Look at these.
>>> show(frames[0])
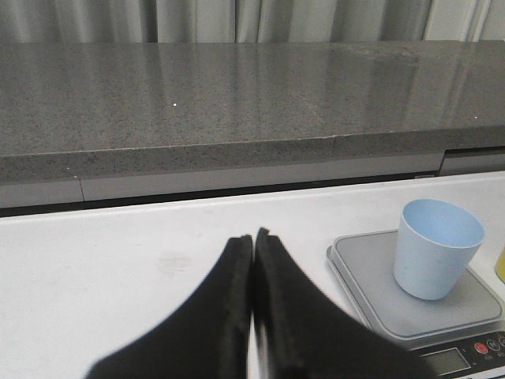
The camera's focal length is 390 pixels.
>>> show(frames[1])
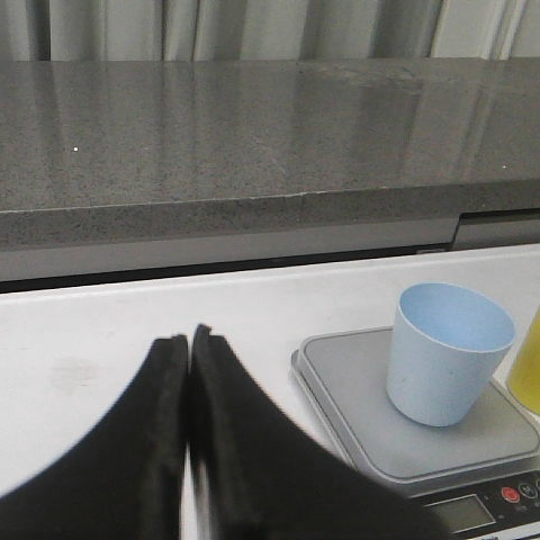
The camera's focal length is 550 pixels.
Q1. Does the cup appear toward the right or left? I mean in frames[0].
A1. right

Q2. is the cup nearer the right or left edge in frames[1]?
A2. right

